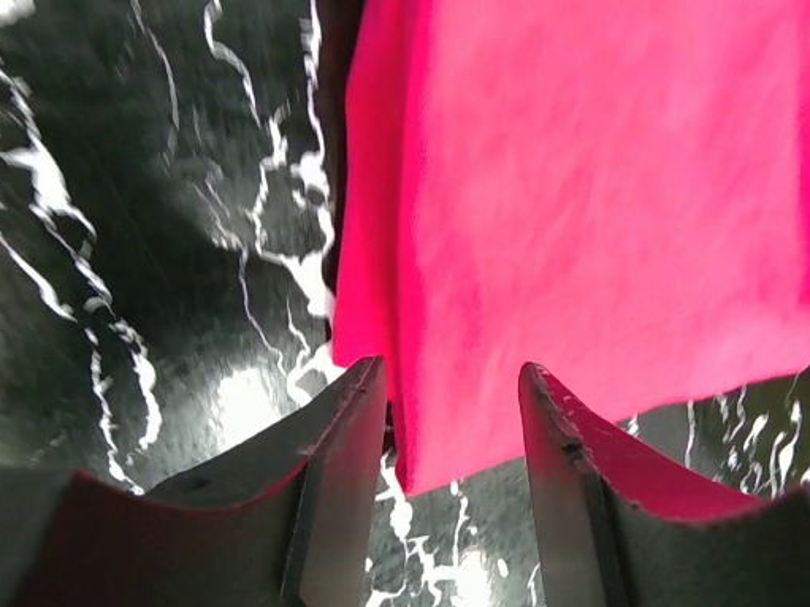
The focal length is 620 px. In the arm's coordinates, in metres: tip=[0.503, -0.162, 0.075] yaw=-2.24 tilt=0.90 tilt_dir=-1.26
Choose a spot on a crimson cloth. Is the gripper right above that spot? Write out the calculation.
Crimson cloth: at (587, 97)
Going straight down, the gripper lands at: (369, 341)
Gap right in the picture ≈ 0.064 m
Gap up in the picture ≈ 0.074 m
Picture right, in the arm's axes = (cos(yaw), sin(yaw)) = (cos(-2.24), sin(-2.24)) = (-0.620, -0.784)
Picture up, in the arm's axes = (-sin(yaw), cos(yaw)) = (0.784, -0.620)
Move = gap right × picture right + gap up × picture up = 0.064 × (-0.620, -0.784) + 0.074 × (0.784, -0.620) = (0.018, -0.096) m
Target = tip + move = (0.503, -0.162) + (0.018, -0.096) = (0.521, -0.258) m
Length of the move = √(0.018² + (-0.096)²) = 0.098 m
Lined up (within 0.02 m)? 0.098 ≥ 0.02, so no
